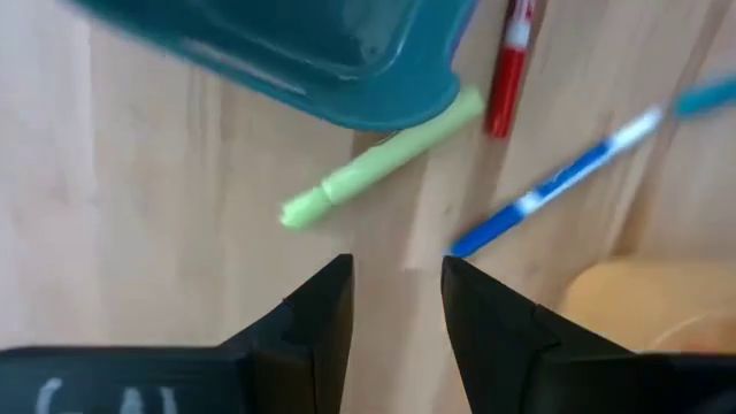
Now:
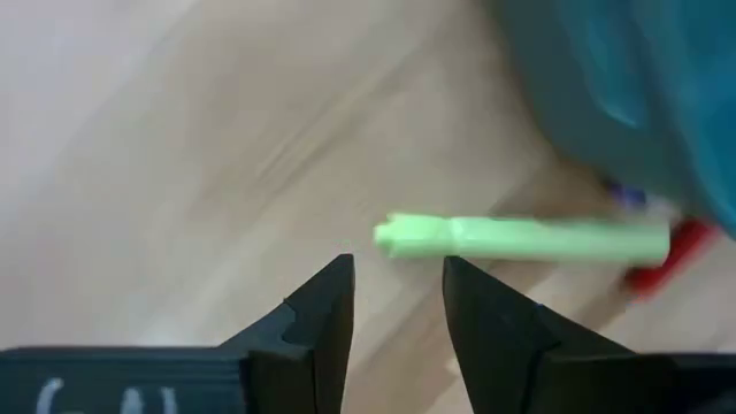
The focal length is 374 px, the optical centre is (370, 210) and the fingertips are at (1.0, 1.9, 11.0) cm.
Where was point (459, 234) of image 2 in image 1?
[330, 192]
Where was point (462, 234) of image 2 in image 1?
[332, 190]
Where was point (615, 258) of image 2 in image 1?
[456, 126]
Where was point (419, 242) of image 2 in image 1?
[306, 210]
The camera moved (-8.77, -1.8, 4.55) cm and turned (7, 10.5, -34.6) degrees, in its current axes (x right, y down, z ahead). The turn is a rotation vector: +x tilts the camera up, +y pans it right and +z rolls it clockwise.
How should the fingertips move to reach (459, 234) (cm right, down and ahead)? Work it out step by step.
Match in image 1: (330, 192)
Lens distortion: small
Without the rotation = (330, 192) rotated by (-7, -10.5, 34.6) degrees = (267, 194)
Parallax in x = 267 - 459 = -192 px
Pixels from centre = 267 - 370 = -103 px
Depth = (focal length * move right - pixels from centre * move ahead) / parallax = (374 * (-8.77) - (-103) * 4.55) / (-192) = (-3279.98 - (-468.65)) / (-192) = -2811.33 / (-192) = 14.6 cm
Right of the camera = (x - centre x) * depth / focal length = (459 - 370) * 14.6 / 374 = 3.5 cm
Down from the camera = (y - centre y) * depth / focal length = (234 - 210) * 14.6 / 374 = 0.9 cm
Offset = (right, down, depth) - fingertips = (3.5, 0.9, 14.6) - (1.0, 1.9, 11.0) = (2.5, -1.0, 3.6) cm
Would closing now pinch that exact spot? no
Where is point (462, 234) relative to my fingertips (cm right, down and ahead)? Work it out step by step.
Match in image 1: (332, 190)
Lens distortion: small
Without the rotation = (332, 190) rotated by (-7, -10.5, 34.6) degrees = (270, 194)
Parallax in x = 270 - 462 = -192 px
Pixels from centre = 270 - 370 = -100 px
Depth = (focal length * move right - pixels from centre * move ahead) / parallax = (374 * (-8.77) - (-100) * 4.55) / (-192) = (-3279.98 - (-455)) / (-192) = -2824.98 / (-192) = 14.7 cm
Right of the camera = (x - centre x) * depth / focal length = (462 - 370) * 14.7 / 374 = 3.6 cm
Down from the camera = (y - centre y) * depth / focal length = (234 - 210) * 14.7 / 374 = 0.9 cm
Offset = (right, down, depth) - fingertips = (3.6, 0.9, 14.7) - (1.0, 1.9, 11.0) = (2.6, -1.0, 3.7) cm
Would closing now pinch that exact spot? no
